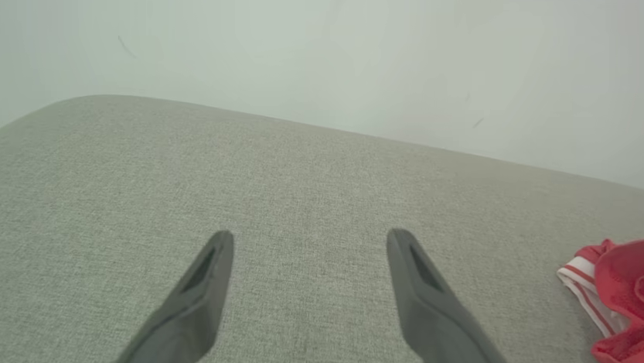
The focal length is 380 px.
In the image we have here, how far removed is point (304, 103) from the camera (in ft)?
2.088

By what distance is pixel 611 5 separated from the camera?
1.868ft

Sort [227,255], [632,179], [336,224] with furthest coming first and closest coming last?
1. [632,179]
2. [336,224]
3. [227,255]

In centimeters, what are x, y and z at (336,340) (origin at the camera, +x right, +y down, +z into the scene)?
(0.8, 8.6, 19.5)

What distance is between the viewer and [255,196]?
0.952 feet

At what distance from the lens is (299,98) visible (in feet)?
2.082

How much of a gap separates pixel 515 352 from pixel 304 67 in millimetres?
509

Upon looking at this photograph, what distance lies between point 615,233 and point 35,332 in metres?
0.453

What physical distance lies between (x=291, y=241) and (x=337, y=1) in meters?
0.439

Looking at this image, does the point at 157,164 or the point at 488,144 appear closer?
the point at 157,164

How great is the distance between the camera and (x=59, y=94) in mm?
626

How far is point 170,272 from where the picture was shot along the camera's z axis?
0.697 ft

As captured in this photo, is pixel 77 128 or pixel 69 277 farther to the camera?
pixel 77 128

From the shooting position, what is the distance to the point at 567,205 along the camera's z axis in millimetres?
384

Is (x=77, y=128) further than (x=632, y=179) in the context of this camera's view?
No

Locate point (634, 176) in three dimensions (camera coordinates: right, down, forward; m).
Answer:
(0.564, -0.009, 0.686)

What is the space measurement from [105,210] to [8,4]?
1.758 ft

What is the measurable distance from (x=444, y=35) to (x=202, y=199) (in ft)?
1.552

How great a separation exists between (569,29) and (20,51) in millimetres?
849

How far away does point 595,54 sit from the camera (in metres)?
0.599

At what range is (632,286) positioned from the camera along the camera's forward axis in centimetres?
22.5

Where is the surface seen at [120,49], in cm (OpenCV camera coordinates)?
(-31.6, -20.6, 59.8)

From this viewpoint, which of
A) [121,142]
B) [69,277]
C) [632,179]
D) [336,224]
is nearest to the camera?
[69,277]
